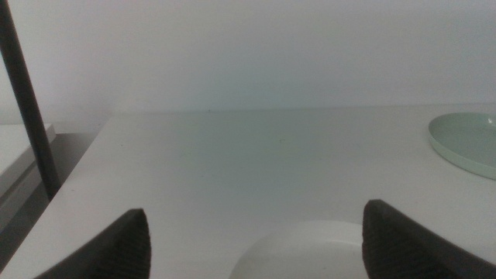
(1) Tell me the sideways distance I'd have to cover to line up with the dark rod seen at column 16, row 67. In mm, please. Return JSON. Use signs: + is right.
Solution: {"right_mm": -266}
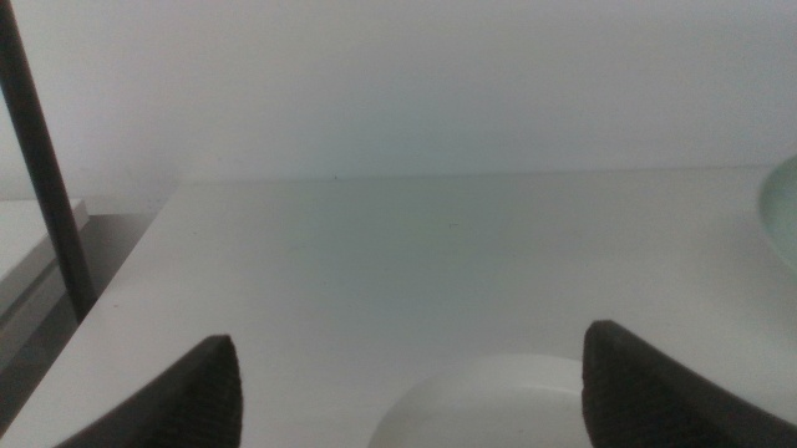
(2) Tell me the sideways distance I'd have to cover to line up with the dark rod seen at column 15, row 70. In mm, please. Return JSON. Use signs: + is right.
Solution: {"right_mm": -262}
